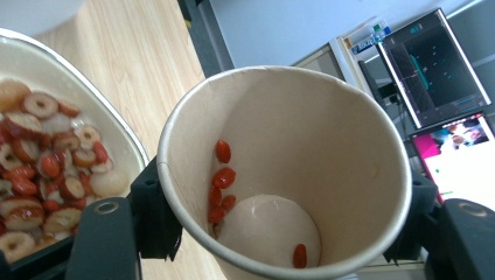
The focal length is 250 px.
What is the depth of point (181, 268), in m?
0.320
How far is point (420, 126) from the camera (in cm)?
157.0
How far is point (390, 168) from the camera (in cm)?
7.8
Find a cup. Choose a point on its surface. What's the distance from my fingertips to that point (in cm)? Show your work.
Where the fingertips would meet: pixel (266, 159), depth ≈ 11.2 cm
Cup: pixel (304, 127), depth ≈ 12.3 cm
Ahead = object depth − fingertip depth = 12.3 − 11.2 = 1.1 cm
Right of the fingertips ≈ 1.9 cm
Down from the fingertips ≈ -1.4 cm
Total distance = √(ahead² + right² + down²) = √(1.1² + 1.9² + (-1.4)²) = 2.6 cm
